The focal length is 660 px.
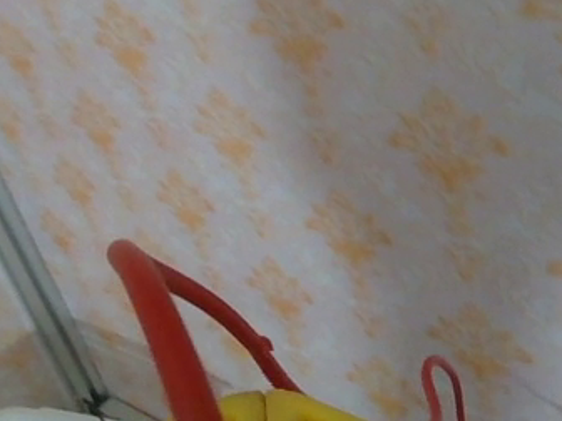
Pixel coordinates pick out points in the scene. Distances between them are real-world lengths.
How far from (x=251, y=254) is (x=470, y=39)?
23.3cm

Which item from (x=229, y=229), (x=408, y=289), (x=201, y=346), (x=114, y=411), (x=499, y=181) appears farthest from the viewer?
(x=114, y=411)

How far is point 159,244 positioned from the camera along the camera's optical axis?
1.728 feet

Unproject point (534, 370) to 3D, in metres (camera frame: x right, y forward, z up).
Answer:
(0.131, 0.345, -0.083)

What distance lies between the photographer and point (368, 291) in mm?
395

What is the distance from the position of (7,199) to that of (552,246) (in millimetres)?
539

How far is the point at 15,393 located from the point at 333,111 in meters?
0.57

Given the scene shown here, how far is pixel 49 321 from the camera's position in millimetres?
721

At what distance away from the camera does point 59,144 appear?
540 millimetres

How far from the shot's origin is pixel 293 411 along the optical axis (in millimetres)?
84

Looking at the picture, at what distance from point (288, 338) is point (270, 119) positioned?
0.18 metres

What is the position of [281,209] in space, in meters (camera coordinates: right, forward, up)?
(0.000, 0.405, 0.001)

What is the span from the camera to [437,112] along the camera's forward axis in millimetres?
298

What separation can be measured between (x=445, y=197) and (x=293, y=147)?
0.303 feet

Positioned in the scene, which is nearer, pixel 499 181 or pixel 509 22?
pixel 509 22

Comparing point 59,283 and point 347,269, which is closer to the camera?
point 347,269

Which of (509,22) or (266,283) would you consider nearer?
(509,22)

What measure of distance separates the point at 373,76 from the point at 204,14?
108 mm

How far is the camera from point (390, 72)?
0.989 feet

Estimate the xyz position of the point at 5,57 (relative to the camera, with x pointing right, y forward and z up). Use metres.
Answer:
(-0.223, 0.518, 0.124)

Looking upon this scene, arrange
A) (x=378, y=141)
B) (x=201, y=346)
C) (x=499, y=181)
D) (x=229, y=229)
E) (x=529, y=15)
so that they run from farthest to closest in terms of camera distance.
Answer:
(x=201, y=346) > (x=229, y=229) > (x=378, y=141) > (x=499, y=181) > (x=529, y=15)

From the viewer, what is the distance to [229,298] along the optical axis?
0.50 meters

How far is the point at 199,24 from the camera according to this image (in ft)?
1.19
